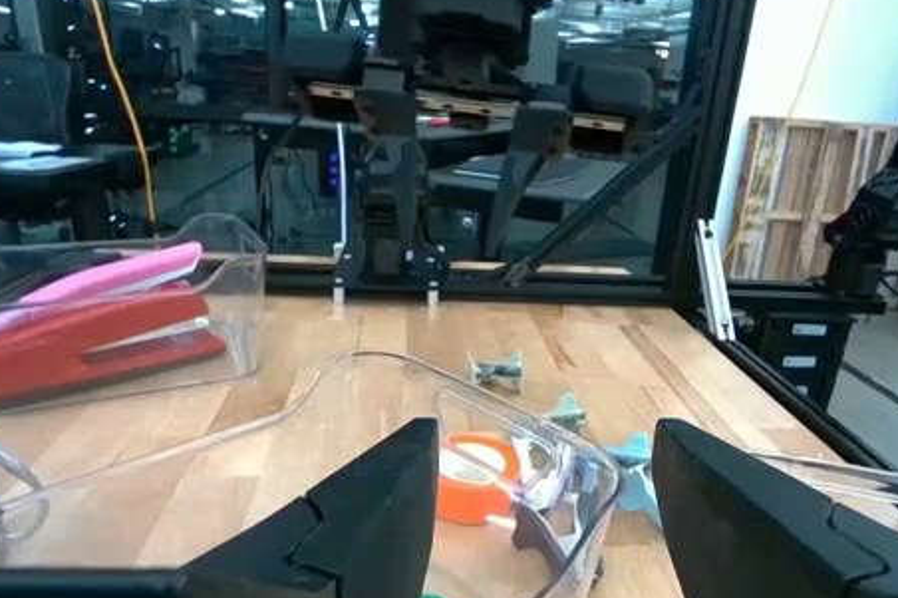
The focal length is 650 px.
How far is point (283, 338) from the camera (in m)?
0.62
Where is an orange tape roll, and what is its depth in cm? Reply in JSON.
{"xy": [471, 495], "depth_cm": 38.4}
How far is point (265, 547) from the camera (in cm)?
6.5
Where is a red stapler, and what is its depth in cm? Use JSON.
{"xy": [88, 346], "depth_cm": 46.6}
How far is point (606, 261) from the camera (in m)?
0.83
